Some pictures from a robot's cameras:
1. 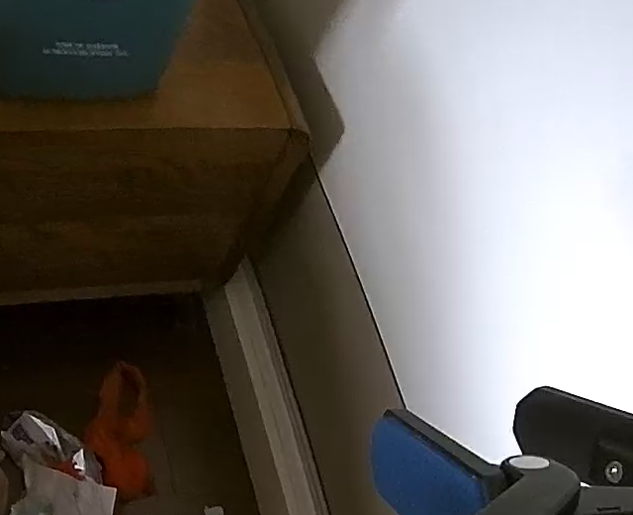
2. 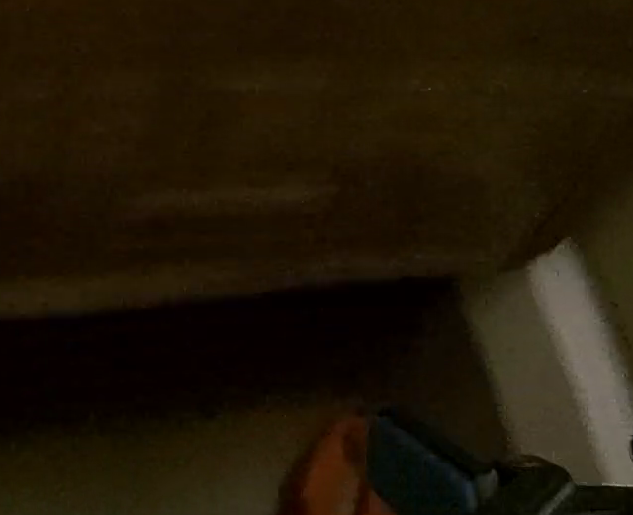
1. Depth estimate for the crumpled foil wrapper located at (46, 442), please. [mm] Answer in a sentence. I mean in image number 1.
The distance between the lens and the crumpled foil wrapper located at (46, 442) is 851 millimeters.
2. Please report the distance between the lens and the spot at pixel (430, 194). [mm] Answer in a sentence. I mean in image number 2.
The photo places the spot at pixel (430, 194) at a depth of 402 millimeters.
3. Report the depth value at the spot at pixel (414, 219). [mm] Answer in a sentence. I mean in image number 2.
Along the camera's viewing axis, the spot at pixel (414, 219) is 420 millimeters out.
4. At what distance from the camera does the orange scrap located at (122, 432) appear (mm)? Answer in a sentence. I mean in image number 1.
The z-distance from the camera to the orange scrap located at (122, 432) is 916 millimeters.
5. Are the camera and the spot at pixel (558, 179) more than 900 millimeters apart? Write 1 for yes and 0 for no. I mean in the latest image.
0
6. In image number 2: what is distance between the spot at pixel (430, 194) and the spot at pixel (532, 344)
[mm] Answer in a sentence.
The direct distance between the spot at pixel (430, 194) and the spot at pixel (532, 344) works out to 191 millimeters.
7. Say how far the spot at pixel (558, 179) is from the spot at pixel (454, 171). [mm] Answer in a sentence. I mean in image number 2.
The distance of the spot at pixel (558, 179) from the spot at pixel (454, 171) is about 89 millimeters.
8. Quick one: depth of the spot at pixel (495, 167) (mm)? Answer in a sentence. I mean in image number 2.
From where the picture was taken, the spot at pixel (495, 167) is about 399 millimeters away.
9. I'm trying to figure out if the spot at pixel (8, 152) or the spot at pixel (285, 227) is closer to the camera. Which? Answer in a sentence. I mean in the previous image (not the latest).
Of the spot at pixel (285, 227) and the spot at pixel (8, 152), the one nearer the lens is the spot at pixel (8, 152).
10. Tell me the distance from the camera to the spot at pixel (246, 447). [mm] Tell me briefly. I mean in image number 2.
The spot at pixel (246, 447) sits 443 millimeters from the camera.
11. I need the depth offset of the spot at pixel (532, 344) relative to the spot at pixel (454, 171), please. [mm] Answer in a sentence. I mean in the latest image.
Along the optical axis, the spot at pixel (532, 344) is offset behind the spot at pixel (454, 171) by 146 millimeters.
